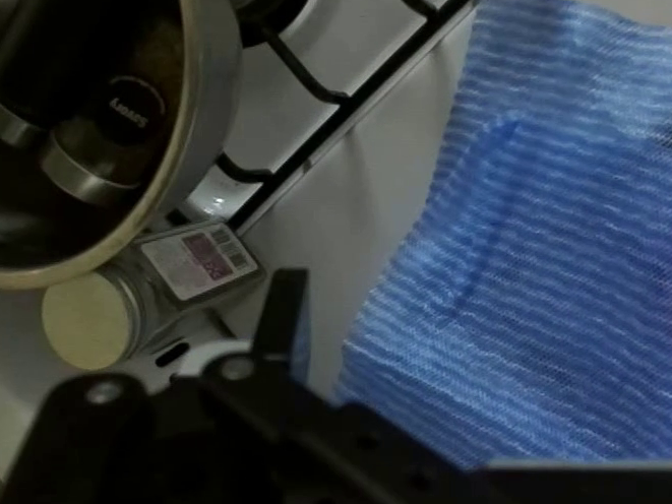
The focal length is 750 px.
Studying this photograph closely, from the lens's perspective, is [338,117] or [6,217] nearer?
[6,217]

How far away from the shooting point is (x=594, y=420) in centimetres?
29.7

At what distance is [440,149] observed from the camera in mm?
339

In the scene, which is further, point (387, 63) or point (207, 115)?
point (387, 63)

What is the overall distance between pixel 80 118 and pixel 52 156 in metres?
0.024

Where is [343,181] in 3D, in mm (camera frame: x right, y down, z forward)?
(4, -35, 362)

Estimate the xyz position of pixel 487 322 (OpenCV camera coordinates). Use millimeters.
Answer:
(65, 30, 317)

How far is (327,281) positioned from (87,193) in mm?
120

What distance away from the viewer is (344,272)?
0.369 m

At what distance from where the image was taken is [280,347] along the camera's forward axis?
0.126 m

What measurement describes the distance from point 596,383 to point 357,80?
7.13 inches

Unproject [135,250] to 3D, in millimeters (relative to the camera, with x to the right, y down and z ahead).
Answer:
(-83, -1, 312)

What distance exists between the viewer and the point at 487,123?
0.324 metres

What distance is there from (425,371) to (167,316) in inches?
4.29

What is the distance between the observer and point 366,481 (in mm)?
85

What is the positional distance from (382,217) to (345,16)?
0.341ft

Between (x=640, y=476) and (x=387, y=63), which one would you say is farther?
(x=387, y=63)

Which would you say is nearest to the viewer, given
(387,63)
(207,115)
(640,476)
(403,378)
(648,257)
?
(640,476)

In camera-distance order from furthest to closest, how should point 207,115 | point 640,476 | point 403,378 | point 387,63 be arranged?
1. point 387,63
2. point 403,378
3. point 207,115
4. point 640,476

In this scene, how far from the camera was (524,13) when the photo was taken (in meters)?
0.316

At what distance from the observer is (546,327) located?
30.8 centimetres

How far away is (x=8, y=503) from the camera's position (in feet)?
0.293

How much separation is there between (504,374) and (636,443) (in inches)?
2.22
